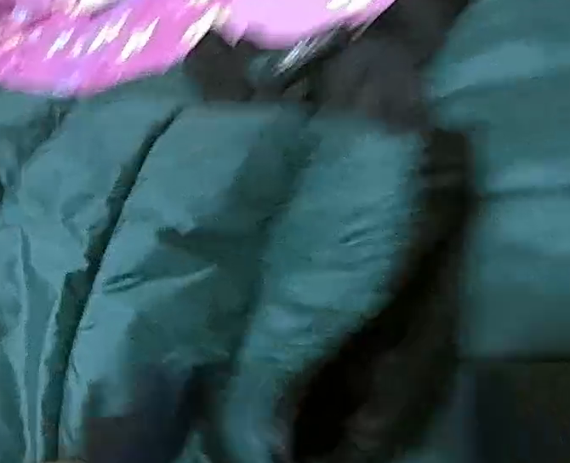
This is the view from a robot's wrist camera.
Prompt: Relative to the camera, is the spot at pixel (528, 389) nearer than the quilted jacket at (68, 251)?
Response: yes

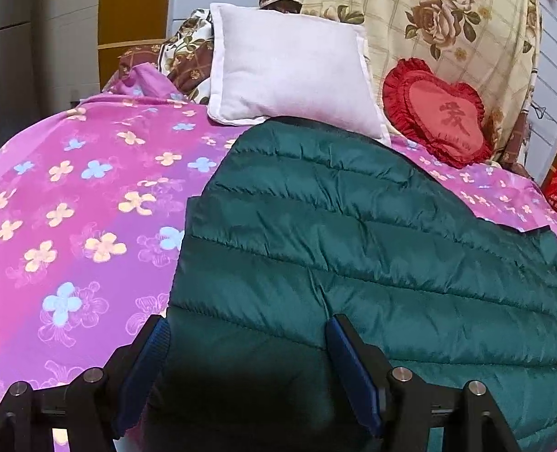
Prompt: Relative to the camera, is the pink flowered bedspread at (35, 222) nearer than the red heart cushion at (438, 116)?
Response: yes

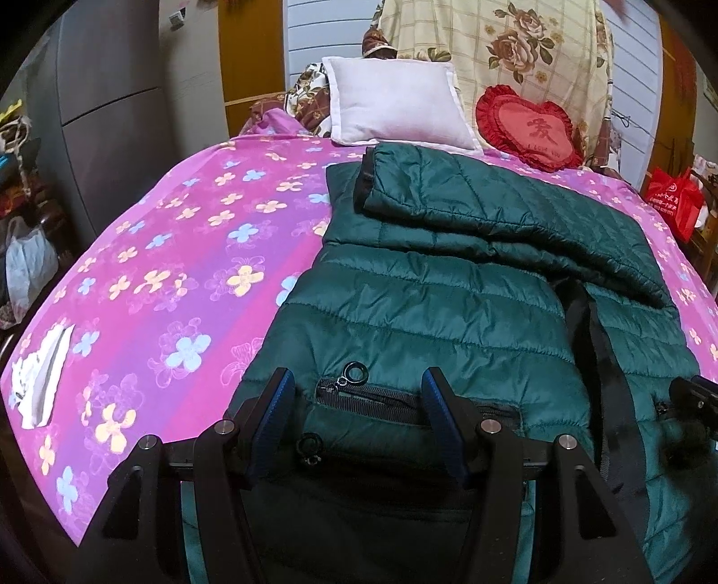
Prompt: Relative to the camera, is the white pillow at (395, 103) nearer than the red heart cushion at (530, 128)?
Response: yes

